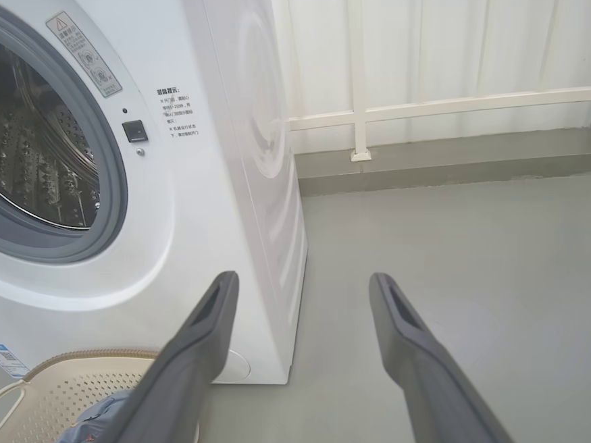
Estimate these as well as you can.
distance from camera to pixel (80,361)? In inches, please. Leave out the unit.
21.3
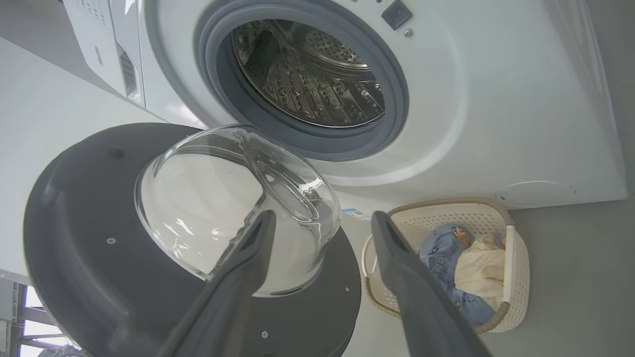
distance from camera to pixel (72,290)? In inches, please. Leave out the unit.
7.9
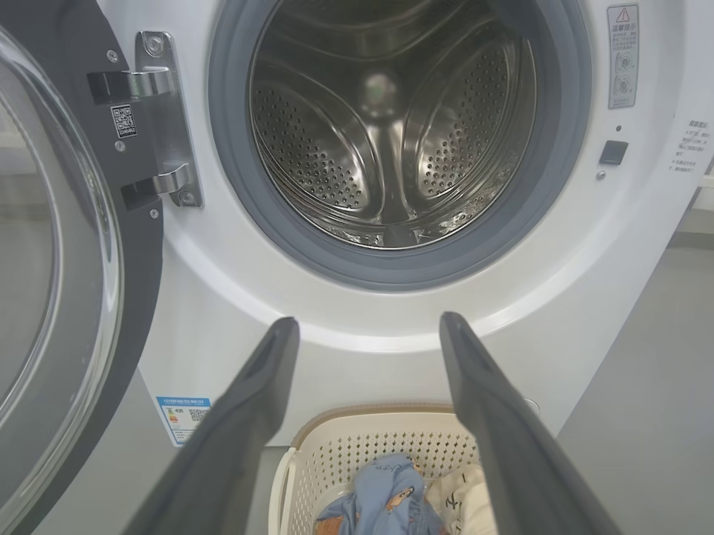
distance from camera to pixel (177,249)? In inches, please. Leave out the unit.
15.0
